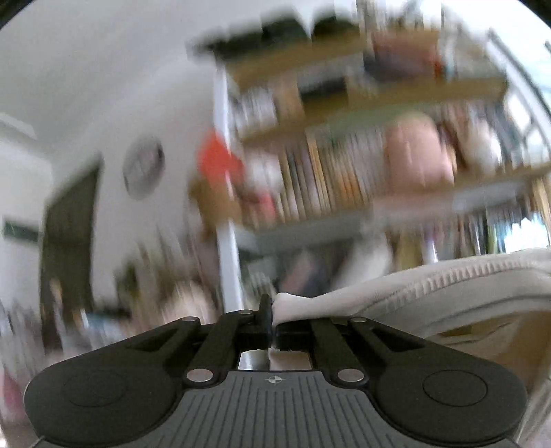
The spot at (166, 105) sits 145.0 centimetres from the camera.
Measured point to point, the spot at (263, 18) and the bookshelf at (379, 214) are 80.8 centimetres apart.
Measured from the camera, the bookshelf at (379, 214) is 51.4 centimetres away.
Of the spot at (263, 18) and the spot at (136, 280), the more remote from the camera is the spot at (136, 280).
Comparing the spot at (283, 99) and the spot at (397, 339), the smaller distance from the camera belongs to the spot at (397, 339).
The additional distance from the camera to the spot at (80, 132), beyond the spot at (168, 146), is 61.3 centimetres.
